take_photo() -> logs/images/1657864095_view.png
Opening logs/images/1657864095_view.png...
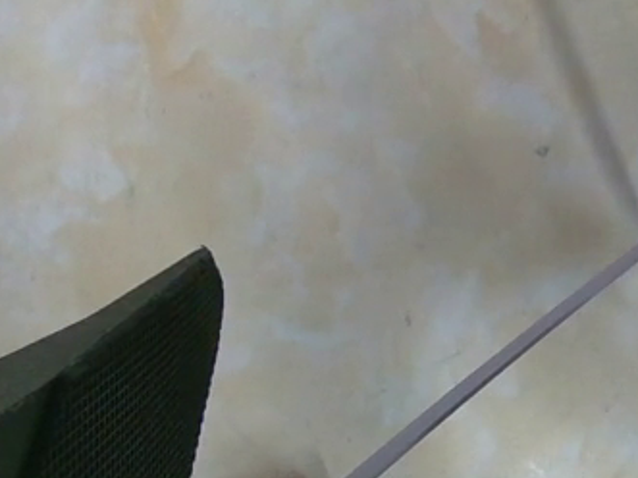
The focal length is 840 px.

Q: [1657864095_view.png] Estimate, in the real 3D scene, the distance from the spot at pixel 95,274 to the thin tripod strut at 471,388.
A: In the real scene, the spot at pixel 95,274 and the thin tripod strut at 471,388 are separated by 11.6 centimeters, point to point.
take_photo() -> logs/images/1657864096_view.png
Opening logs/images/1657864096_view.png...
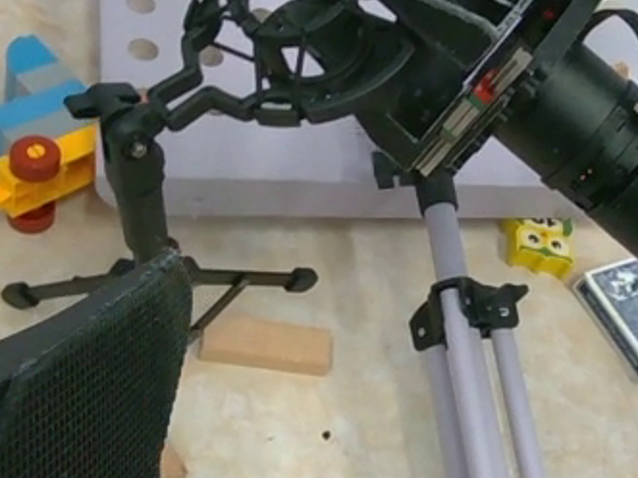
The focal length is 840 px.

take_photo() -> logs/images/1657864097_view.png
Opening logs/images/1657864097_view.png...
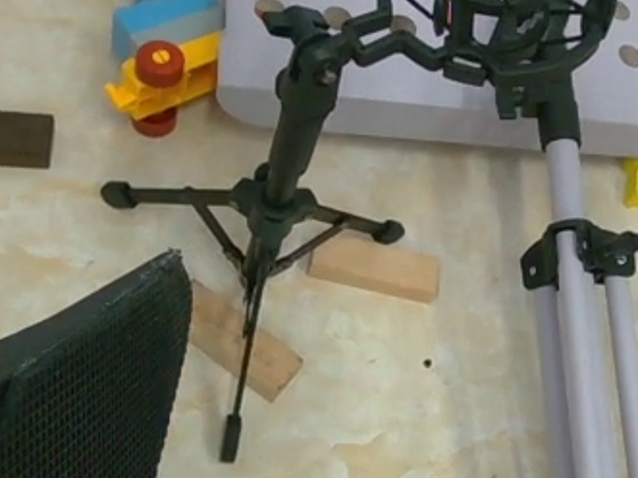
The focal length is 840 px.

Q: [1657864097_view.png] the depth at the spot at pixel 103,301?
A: The camera depth at the spot at pixel 103,301 is 12.4 centimeters.
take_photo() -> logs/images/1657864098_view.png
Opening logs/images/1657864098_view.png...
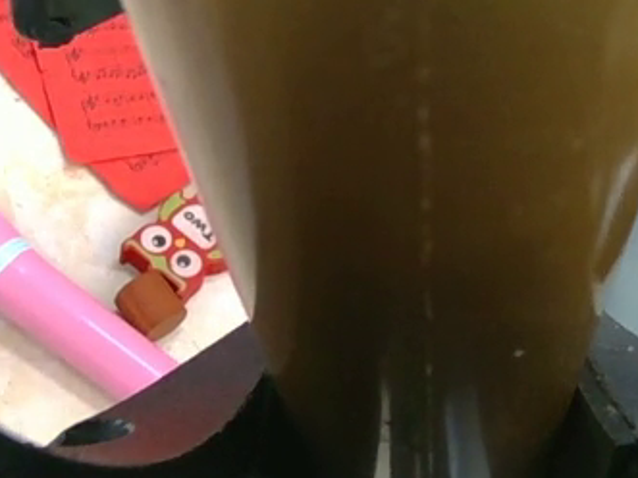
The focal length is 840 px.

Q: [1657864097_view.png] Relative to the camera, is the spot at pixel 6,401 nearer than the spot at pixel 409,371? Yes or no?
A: Yes
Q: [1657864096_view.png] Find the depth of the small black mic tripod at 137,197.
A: Along the camera's viewing axis, the small black mic tripod at 137,197 is 36.1 centimeters out.
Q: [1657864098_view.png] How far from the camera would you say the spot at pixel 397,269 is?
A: Seen from the camera, the spot at pixel 397,269 lies at a depth of 6.6 centimeters.
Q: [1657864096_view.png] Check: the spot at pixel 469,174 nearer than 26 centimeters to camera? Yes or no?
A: No
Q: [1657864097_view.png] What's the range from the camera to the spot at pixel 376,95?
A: In camera coordinates, the spot at pixel 376,95 has a depth of 50.5 centimeters.
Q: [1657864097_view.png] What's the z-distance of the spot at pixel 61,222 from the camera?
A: From where the picture was taken, the spot at pixel 61,222 is about 48.5 centimeters away.
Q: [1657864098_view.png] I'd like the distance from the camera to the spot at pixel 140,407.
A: From where the picture was taken, the spot at pixel 140,407 is about 8.7 centimeters away.
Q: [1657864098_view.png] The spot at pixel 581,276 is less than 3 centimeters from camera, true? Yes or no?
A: No
